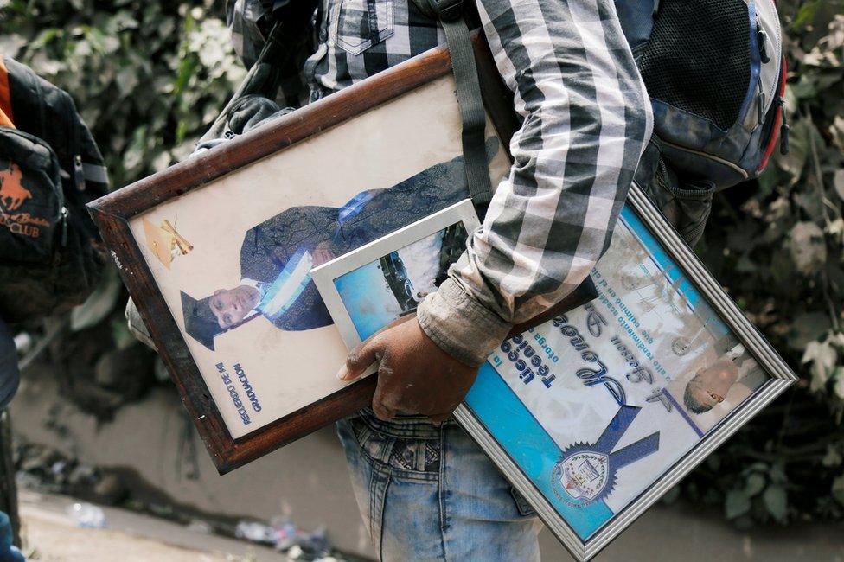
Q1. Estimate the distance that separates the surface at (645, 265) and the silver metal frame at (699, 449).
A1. Roughly 0.18 metres

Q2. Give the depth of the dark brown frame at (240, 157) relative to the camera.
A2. Roughly 1.29 metres

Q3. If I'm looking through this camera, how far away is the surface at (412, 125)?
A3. Roughly 1.29 metres

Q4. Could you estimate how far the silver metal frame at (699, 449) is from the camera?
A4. Roughly 1.33 metres

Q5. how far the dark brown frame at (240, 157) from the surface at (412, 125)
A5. Roughly 0.16 metres

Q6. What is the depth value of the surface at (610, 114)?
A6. Roughly 1.20 metres

